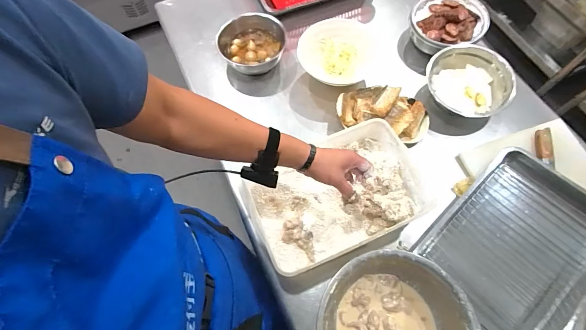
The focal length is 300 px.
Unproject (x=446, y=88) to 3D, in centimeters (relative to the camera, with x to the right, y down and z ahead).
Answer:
(40.9, -20.4, 81.0)

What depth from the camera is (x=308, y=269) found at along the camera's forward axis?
662 mm

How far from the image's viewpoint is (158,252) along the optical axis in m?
0.305

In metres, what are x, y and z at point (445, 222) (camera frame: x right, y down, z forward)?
(0.334, 0.127, 0.666)

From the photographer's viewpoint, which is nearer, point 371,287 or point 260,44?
point 371,287

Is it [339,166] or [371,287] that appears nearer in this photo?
[339,166]

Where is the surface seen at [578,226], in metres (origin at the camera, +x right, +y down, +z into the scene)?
(0.617, 0.133, 0.657)

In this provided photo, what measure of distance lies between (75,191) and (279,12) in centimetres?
91.0

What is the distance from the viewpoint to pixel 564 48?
1666mm

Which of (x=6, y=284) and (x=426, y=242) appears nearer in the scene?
(x=6, y=284)

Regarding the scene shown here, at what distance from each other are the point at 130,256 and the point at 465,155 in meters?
0.740

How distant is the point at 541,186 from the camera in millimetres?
685

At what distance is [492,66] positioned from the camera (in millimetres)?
784

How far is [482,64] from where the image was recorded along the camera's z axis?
0.808 metres

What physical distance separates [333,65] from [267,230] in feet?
1.616

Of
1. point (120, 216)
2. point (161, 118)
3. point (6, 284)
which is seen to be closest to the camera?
point (6, 284)

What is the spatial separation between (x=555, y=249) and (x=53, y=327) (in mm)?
854

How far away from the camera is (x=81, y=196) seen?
227mm

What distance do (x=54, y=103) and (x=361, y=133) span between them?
1.990ft

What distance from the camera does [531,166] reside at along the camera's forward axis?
69.5cm

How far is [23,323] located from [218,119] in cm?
33.8

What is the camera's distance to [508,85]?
2.369ft

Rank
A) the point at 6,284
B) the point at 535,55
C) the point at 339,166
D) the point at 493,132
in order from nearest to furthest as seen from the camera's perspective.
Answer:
the point at 6,284
the point at 339,166
the point at 493,132
the point at 535,55
